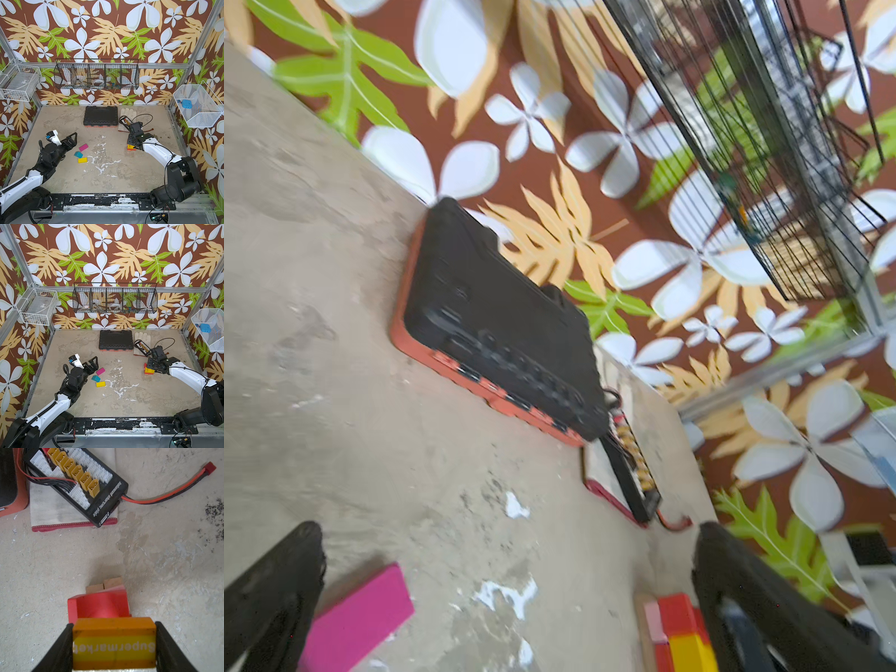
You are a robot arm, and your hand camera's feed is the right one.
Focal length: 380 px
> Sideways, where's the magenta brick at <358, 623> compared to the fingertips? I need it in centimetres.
Maybe 7.9 centimetres left.
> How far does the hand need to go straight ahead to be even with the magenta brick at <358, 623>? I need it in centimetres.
Approximately 5.4 centimetres.
